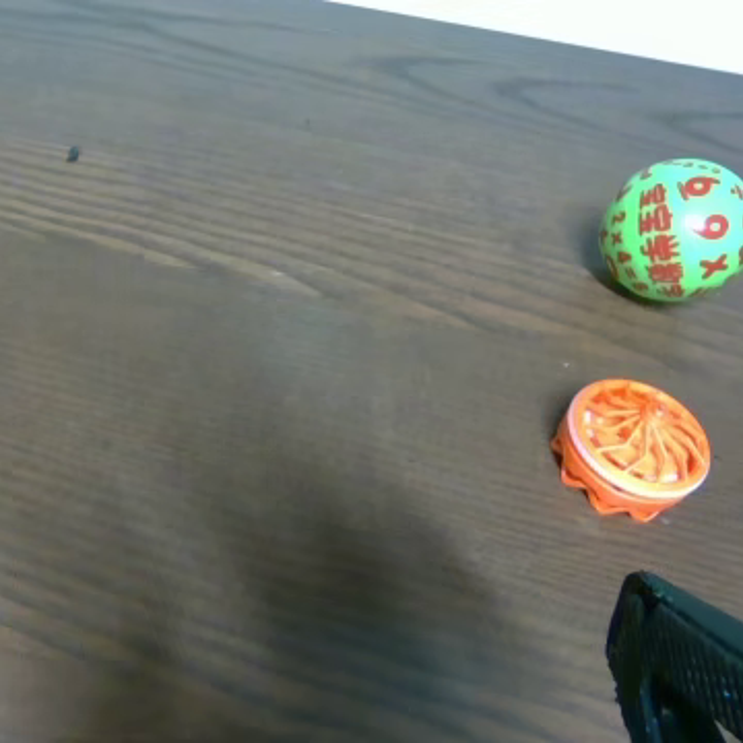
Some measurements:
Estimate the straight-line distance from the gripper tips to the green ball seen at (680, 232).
27.9 centimetres.
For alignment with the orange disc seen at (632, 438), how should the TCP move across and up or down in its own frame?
12.9 centimetres to the right and 5.7 centimetres down.
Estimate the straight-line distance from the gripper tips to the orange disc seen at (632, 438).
19.7 centimetres.
